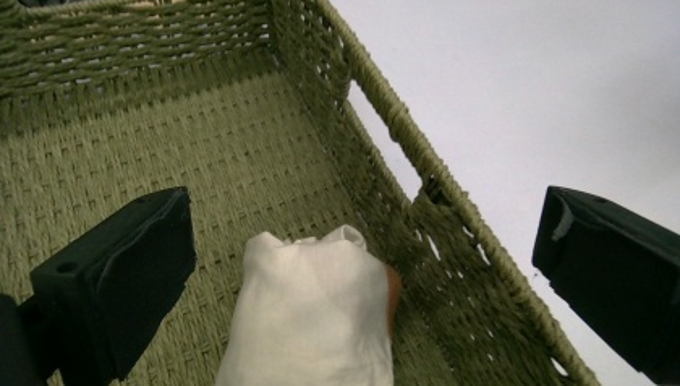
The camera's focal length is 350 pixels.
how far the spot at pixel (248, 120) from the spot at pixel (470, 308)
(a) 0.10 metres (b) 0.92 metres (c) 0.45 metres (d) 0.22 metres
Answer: (d) 0.22 metres
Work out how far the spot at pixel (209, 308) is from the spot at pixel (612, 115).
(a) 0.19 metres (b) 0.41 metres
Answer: (b) 0.41 metres
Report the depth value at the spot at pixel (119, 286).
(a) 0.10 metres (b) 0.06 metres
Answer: (b) 0.06 metres
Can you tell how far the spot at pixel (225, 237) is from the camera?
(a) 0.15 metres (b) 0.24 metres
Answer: (b) 0.24 metres
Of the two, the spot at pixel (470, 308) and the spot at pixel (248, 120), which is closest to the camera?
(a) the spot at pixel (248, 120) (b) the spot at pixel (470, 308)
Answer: (b) the spot at pixel (470, 308)
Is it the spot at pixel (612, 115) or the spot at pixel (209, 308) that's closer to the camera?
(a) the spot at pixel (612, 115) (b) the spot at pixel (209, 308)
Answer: (b) the spot at pixel (209, 308)
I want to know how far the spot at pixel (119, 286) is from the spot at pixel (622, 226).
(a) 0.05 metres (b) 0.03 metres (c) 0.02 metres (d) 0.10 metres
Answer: (d) 0.10 metres
